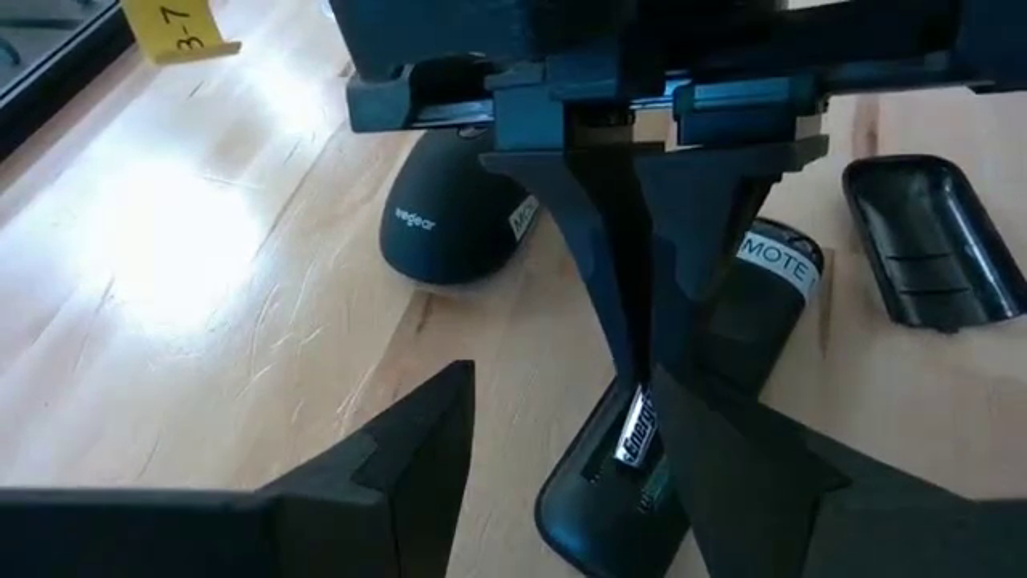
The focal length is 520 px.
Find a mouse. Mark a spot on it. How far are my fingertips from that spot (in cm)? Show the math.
Where the fingertips would meet: pixel (565, 384), depth: about 11.0 cm
Mouse: pixel (453, 225), depth: about 20.4 cm
Forward = object depth - fingertip depth = 20.4 - 11.0 = 9.4 cm
Right of the fingertips: about -3.5 cm
Down from the fingertips: about -4.6 cm
Straight-line distance = sqrt(forward^2 + right^2 + down^2) = sqrt(9.4^2 + (-3.5)^2 + (-4.6)^2) = 11.0 cm
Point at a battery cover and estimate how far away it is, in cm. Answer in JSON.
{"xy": [929, 238], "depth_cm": 18.4}
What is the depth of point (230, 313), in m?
0.23
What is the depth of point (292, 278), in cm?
24.0
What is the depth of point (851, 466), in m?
0.06
